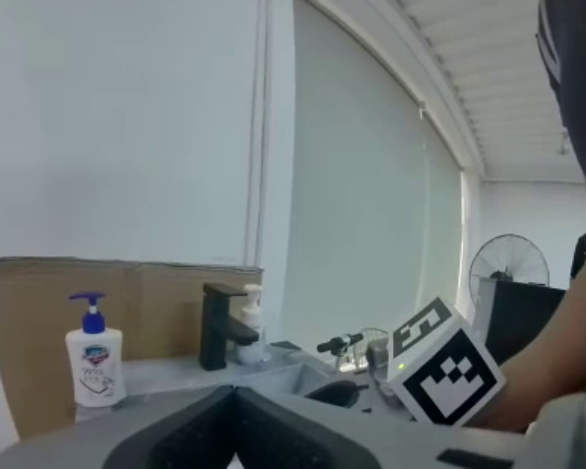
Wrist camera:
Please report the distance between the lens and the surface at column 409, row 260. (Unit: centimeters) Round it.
Approximately 182 centimeters.

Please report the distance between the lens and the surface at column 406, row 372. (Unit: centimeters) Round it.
Approximately 13 centimeters.

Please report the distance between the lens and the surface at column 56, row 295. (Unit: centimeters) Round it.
Approximately 27 centimeters.

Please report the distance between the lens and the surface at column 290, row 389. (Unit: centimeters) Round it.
Approximately 45 centimeters.

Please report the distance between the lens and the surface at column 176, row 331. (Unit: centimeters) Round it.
Approximately 41 centimeters.

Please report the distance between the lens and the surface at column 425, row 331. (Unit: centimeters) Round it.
Approximately 15 centimeters.

